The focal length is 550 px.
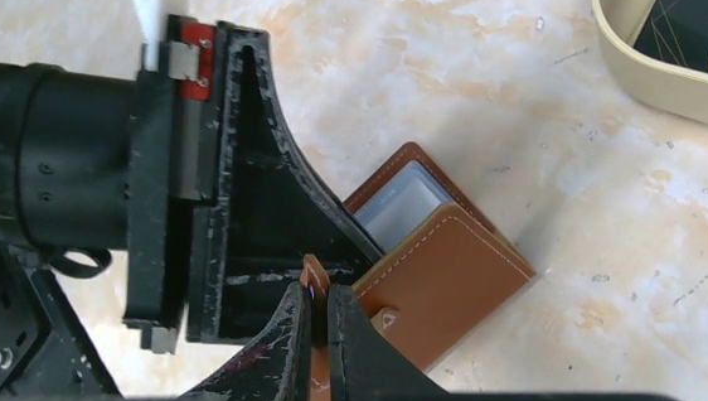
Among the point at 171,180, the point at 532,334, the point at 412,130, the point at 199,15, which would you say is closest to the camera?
the point at 171,180

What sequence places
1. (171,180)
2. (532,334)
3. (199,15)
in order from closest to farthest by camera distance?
(171,180), (532,334), (199,15)

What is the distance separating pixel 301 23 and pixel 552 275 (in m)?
0.193

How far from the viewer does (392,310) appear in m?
0.181

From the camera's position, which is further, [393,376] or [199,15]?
[199,15]

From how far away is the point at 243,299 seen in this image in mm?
174

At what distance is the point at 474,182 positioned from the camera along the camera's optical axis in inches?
9.63

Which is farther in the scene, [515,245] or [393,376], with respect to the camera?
[515,245]

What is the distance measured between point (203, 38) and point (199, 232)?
5.4 cm

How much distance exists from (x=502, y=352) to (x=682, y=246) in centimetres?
7.9

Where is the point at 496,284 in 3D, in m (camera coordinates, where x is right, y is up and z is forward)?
(0.052, -0.030, 0.198)

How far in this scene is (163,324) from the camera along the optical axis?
156 mm

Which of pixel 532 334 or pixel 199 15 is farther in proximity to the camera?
pixel 199 15

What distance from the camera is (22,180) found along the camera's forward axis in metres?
0.152

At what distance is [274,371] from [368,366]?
15 millimetres

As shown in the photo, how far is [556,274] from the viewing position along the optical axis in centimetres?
22.1

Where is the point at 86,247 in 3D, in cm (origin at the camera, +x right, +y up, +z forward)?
(-8.4, -1.5, 16.8)

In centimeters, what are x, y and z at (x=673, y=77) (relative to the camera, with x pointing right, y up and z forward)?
(10.4, 4.0, 18.0)

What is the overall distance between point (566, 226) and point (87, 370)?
0.929 ft

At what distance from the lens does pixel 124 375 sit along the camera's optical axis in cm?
31.1

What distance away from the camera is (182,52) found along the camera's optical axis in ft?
0.461

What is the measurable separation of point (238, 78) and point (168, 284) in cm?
6.2

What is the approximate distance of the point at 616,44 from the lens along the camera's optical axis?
0.616ft
